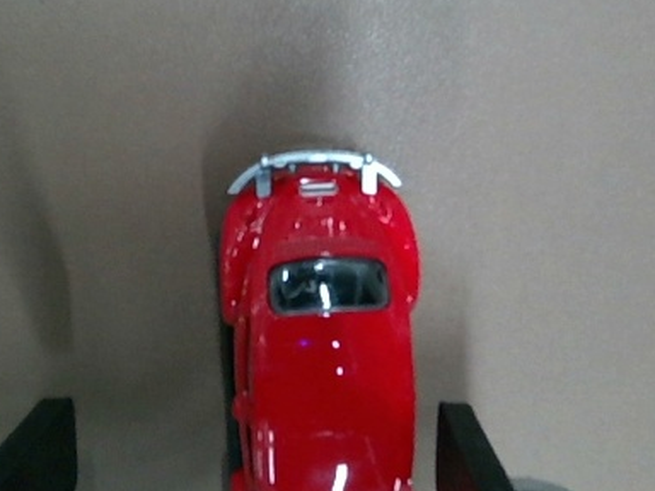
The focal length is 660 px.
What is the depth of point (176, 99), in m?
0.148
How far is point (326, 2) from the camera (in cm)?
14.8
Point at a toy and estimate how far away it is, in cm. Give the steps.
Location: (319, 256)
Endpoints: (234, 370), (413, 370)
Size in pixels = 413 - 234 = 179 px
Real size ~ 3.7 cm
Distance = focal length * real size / size in pixels = 660 * 3.7 / 179 = 13.6 cm
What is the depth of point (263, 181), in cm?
14.4
